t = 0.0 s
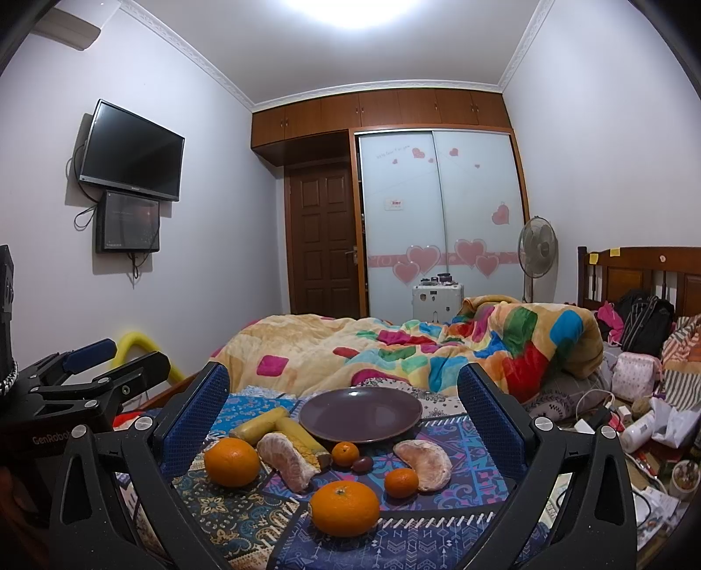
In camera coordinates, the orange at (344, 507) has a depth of 17.1 centimetres.
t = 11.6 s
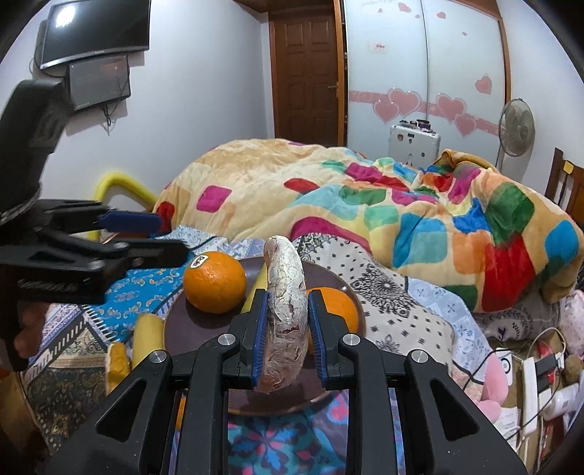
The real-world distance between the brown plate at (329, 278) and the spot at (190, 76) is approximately 180.4 centimetres.
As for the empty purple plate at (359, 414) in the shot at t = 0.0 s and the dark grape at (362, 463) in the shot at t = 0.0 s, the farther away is the empty purple plate.
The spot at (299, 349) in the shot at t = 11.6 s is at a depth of 9.7 centimetres.
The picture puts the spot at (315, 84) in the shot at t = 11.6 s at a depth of 200.7 centimetres.
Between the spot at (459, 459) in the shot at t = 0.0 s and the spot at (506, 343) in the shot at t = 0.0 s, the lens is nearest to the spot at (459, 459) in the shot at t = 0.0 s.
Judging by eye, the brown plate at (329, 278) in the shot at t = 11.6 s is 24.6 centimetres from the camera.
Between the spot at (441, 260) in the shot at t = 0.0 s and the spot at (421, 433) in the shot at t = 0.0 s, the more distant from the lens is the spot at (441, 260) in the shot at t = 0.0 s.
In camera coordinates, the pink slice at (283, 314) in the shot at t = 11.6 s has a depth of 9.8 centimetres.
